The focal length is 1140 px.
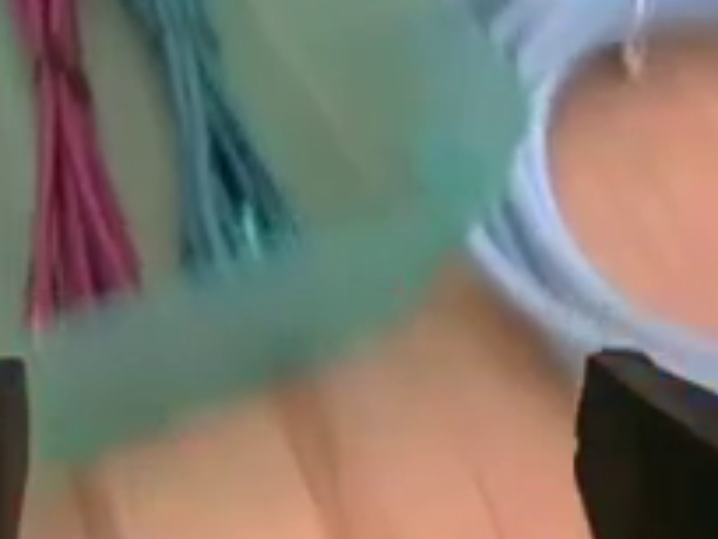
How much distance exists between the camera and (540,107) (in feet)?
0.87

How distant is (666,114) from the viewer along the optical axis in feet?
0.94

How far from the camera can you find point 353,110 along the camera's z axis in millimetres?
280

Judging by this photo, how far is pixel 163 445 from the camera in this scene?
0.770ft

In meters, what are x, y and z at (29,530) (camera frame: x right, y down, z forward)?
(-0.066, 0.052, 0.224)

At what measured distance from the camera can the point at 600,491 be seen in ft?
0.34

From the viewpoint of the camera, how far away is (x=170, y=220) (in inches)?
10.29

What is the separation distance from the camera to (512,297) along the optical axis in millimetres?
242

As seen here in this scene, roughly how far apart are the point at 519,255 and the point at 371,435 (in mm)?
50

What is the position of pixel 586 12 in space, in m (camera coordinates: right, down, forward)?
(0.052, -0.061, 0.274)

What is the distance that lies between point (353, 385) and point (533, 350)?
40 mm

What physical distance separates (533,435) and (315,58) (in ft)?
0.35

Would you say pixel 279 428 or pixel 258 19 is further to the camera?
pixel 258 19

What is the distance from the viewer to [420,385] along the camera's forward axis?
0.25m

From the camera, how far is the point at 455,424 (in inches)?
9.57

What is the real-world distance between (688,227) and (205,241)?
0.360 feet

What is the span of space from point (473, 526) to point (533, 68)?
10.4 cm

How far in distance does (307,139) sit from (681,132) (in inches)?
3.51

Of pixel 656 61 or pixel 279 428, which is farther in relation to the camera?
pixel 656 61

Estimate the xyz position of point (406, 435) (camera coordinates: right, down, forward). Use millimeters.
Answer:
(9, 34, 241)

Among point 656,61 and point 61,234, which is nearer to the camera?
point 61,234
